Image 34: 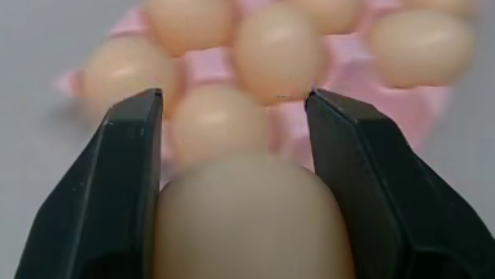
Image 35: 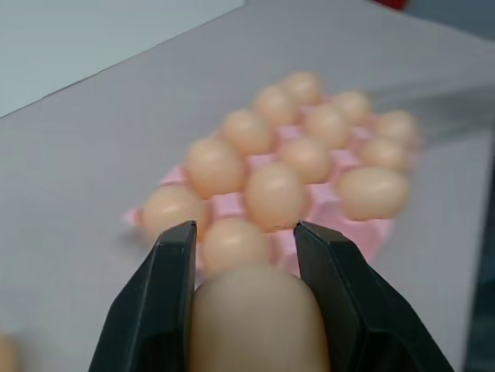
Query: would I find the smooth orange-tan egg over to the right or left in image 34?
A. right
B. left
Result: A
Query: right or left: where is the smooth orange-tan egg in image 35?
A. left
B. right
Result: B
